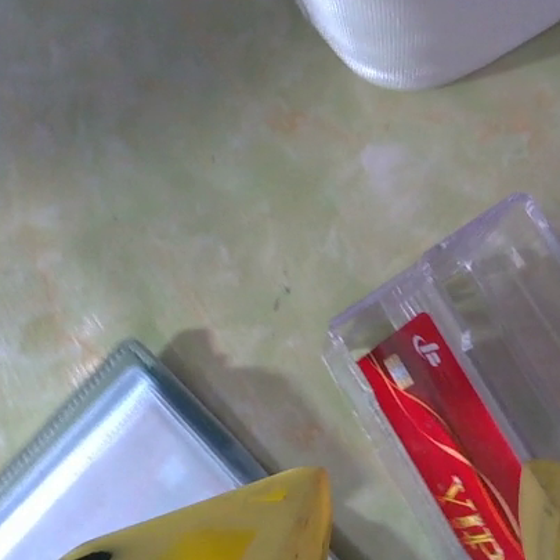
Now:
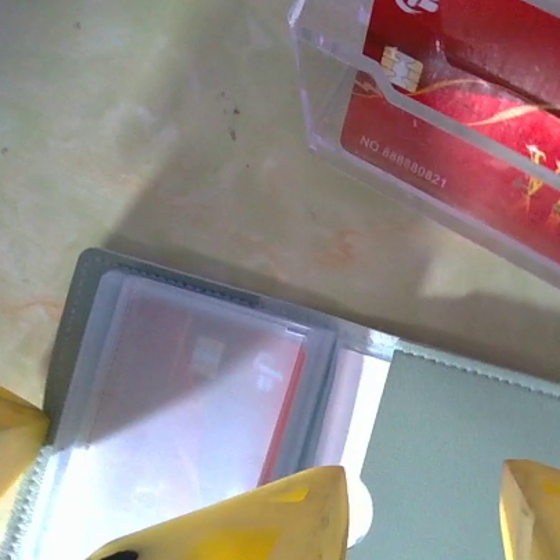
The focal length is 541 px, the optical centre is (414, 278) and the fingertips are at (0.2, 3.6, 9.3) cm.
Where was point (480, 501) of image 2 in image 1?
out of view
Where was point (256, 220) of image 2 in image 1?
[258, 379]
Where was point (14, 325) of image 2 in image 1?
[56, 347]
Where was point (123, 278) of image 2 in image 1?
[142, 379]
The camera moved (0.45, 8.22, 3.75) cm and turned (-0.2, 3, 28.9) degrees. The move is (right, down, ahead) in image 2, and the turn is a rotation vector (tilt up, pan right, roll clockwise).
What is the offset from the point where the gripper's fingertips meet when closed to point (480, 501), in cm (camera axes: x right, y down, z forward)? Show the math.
In image 1: out of view, so can't triangulate
Estimated depth ~ 14.8 cm
Right of the camera = (x - centre x) * depth / focal length = (480 - 414) * 14.8 / 541 = 1.8 cm
Down from the camera = (y - centre y) * depth / focal length = (501 - 278) * 14.8 / 541 = 6.1 cm
From the fingertips = (right, down, depth) - fingertips = (1.8, 6.1, 14.8) - (0.2, 3.6, 9.3) = (1.6, 2.5, 5.5) cm
Between the fingers? no
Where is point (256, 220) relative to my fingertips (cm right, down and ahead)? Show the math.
In image 1: (258, 379)
Lens distortion: small
With the camera's turn undone = (258, 379) rotated by (0.2, -3, -28.9) degrees = (297, 449)
Disparity in y = 449 - 220 = 229 px
Pixels from centre = 449 - 278 = 171 px
Depth = (focal length * move down - pixels from centre * move ahead) / disparity = (541 * 8.22 - 171 * 3.75) / 229 = (4447.02 - 641.25) / 229 = 3805.77 / 229 = 16.6 cm
Right of the camera = (x - centre x) * depth / focal length = (256 - 414) * 16.6 / 541 = -4.8 cm
Down from the camera = (y - centre y) * depth / focal length = (220 - 278) * 16.6 / 541 = -1.8 cm
From the fingertips = (right, down, depth) - fingertips = (-4.8, -1.8, 16.6) - (0.2, 3.6, 9.3) = (-5.0, -5.4, 7.3) cm
Between the fingers? no
